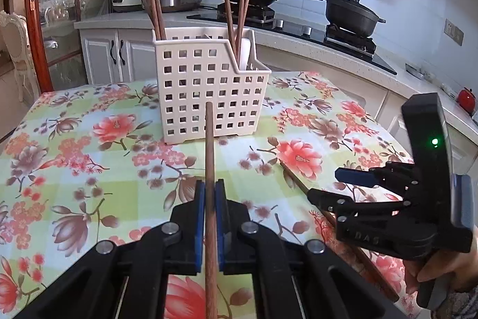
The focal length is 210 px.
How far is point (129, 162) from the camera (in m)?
0.27
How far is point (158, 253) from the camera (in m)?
0.06
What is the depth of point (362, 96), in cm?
53.9
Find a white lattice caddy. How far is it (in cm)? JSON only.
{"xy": [207, 87], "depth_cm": 25.7}
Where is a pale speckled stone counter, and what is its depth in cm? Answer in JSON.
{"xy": [128, 20], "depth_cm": 78.1}
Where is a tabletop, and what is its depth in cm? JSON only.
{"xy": [66, 183], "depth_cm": 22.7}
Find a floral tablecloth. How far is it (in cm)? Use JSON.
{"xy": [72, 149], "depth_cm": 27.8}
